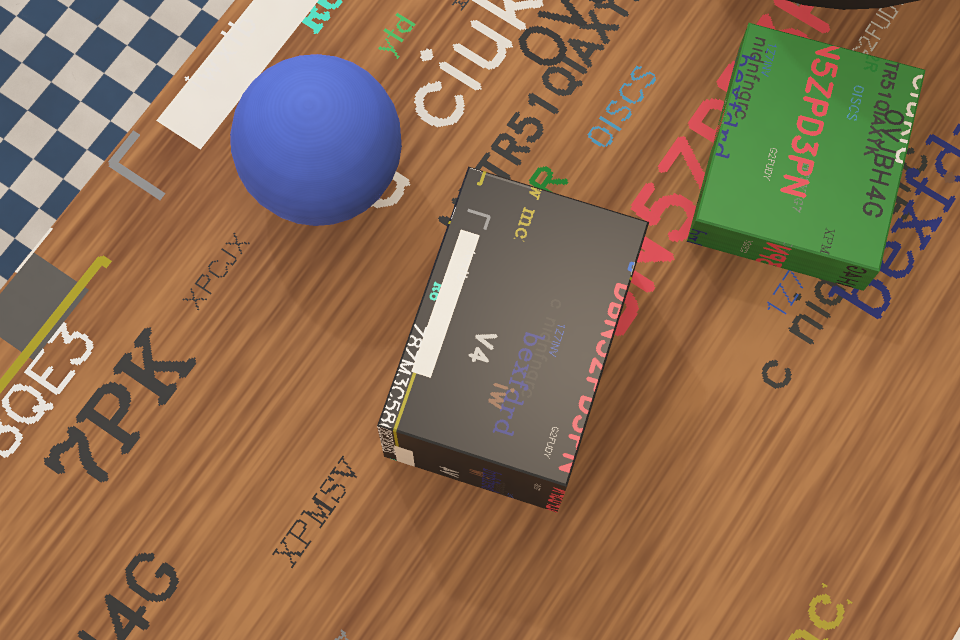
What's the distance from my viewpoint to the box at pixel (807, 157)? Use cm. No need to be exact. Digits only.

61

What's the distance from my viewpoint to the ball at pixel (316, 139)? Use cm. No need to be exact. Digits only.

57

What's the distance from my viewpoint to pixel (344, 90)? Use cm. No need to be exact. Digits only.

57

